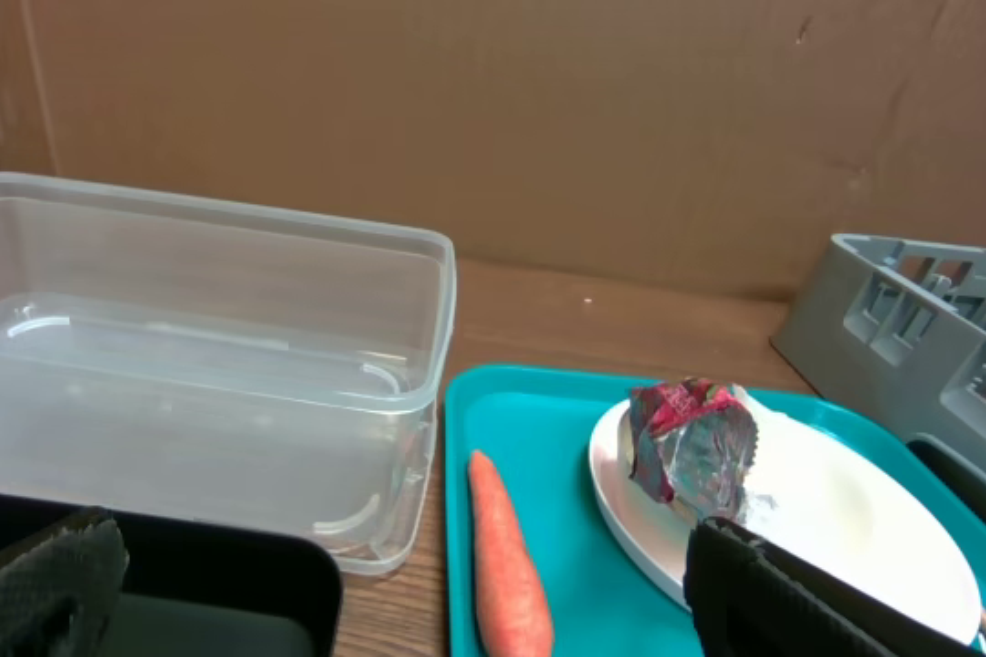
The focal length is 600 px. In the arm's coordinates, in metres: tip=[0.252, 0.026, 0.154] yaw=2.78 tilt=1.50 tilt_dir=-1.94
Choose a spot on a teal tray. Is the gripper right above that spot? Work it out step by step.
Teal tray: pixel (524, 411)
Going straight down, the gripper lands: below the image
Offset right in the image ≈ 0.098 m
Offset up in the image ≈ 0.248 m
Image right, in the arm's axes = (cos(yaw), sin(yaw)) = (cos(2.78), sin(2.78)) = (-0.935, 0.354)
Image up, in the arm's axes = (-sin(yaw), cos(yaw)) = (-0.354, -0.935)
Move = offset right × image right + offset up × image up = 0.098 × (-0.935, 0.354) + 0.248 × (-0.354, -0.935) = (-0.179, -0.197) m
Target = tip + move = (0.252, 0.026) + (-0.179, -0.197) = (0.073, -0.171) m
Length of the move = √((-0.179)² + (-0.197)²) = 0.266 m
Lined up (within 0.02 m)? 0.266 ≥ 0.02, so no
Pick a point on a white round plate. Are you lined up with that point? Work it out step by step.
White round plate: pixel (846, 521)
Going straight down, the gripper lands: below the image
Offset right in the image ≈ 0.251 m
Offset up in the image ≈ 0.153 m
Image right, in the arm's axes = (cos(yaw), sin(yaw)) = (cos(2.78), sin(2.78)) = (-0.935, 0.354)
Image up, in the arm's axes = (-sin(yaw), cos(yaw)) = (-0.354, -0.935)
Move = offset right × image right + offset up × image up = 0.251 × (-0.935, 0.354) + 0.153 × (-0.354, -0.935) = (-0.289, -0.054) m
Target = tip + move = (0.252, 0.026) + (-0.289, -0.054) = (-0.037, -0.028) m
Length of the move = √((-0.289)² + (-0.054)²) = 0.294 m
Lined up (within 0.02 m)? 0.294 ≥ 0.02, so no
